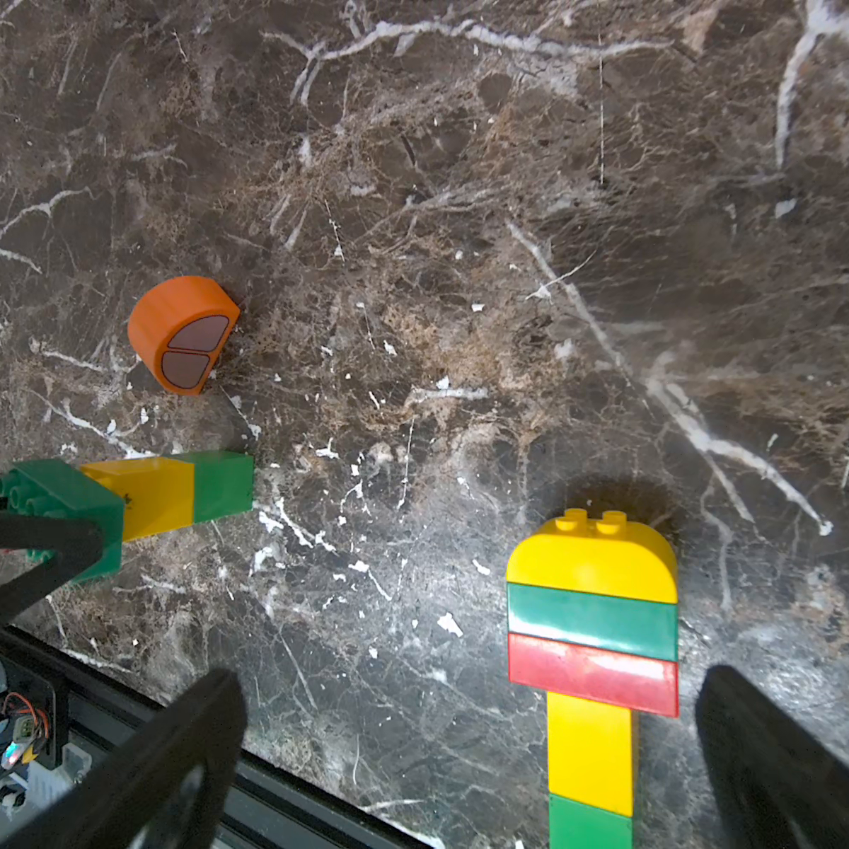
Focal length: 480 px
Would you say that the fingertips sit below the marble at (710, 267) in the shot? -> Yes.
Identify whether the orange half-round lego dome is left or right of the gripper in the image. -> Left.
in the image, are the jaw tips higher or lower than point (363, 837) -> Higher.
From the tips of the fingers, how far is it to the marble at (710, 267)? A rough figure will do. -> 169 millimetres.
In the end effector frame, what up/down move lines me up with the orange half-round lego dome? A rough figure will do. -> 16 millimetres up.
